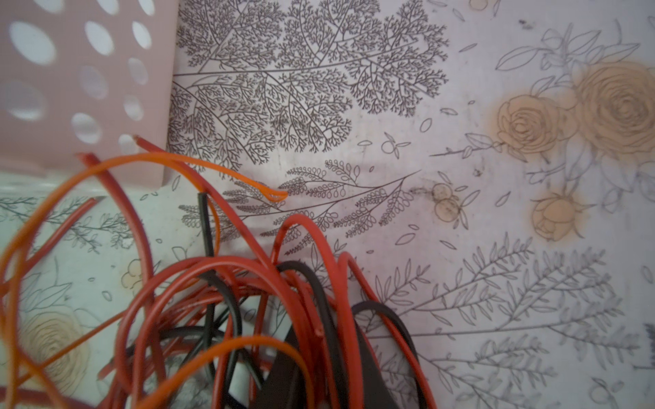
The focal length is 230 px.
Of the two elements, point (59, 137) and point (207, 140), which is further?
point (207, 140)

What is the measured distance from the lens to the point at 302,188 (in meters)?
0.106

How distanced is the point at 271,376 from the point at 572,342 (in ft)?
0.386

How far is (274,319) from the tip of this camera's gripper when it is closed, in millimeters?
21

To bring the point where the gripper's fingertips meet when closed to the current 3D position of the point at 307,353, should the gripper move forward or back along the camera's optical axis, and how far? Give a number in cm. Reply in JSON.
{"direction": "back", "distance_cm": 2.3}

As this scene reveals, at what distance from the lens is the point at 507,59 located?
10.8cm

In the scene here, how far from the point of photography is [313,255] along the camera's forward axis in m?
0.102

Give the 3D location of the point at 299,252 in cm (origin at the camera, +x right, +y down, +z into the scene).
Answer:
(-1.1, 2.2, 10.3)

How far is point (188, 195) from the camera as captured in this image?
0.358 feet

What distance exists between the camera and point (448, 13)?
11.2 cm

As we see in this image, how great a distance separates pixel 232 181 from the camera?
10.9 centimetres

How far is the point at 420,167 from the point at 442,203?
1.8cm

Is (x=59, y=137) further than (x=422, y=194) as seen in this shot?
No

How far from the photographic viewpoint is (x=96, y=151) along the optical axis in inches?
2.98

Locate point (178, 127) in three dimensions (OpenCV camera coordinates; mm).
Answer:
(-72, -33, 114)

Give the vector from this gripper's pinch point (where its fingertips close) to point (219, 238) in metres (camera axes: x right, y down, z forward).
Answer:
(-0.047, -0.034, 0.011)

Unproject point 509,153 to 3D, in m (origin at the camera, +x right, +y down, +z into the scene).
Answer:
(0.083, -0.019, 0.102)

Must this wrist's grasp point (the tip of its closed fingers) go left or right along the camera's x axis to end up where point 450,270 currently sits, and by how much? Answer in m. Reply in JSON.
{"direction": "right", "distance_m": 0.055}

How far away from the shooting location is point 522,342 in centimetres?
9.3

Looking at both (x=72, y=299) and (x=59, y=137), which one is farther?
(x=72, y=299)

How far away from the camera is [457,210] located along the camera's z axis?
0.330 ft

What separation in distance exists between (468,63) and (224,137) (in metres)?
0.121

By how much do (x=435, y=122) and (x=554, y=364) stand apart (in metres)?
0.104

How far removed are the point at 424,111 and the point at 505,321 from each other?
91mm
